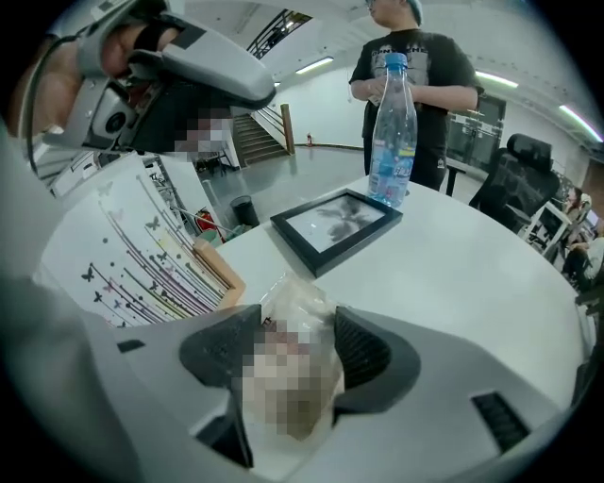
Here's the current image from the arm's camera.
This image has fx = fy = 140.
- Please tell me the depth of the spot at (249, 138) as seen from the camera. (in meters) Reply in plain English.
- The depth of the spot at (249, 138) is 3.127 m.
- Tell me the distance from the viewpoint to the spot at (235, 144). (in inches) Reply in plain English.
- In this image, the depth of the spot at (235, 144) is roughly 100.2 in.
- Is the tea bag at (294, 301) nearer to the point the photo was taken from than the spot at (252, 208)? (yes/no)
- Yes.
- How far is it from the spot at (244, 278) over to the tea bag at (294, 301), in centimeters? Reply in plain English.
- The spot at (244, 278) and the tea bag at (294, 301) are 6.7 cm apart.
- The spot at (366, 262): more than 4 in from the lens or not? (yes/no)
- Yes.
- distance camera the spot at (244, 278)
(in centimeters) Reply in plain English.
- The spot at (244, 278) sits 14.7 cm from the camera.
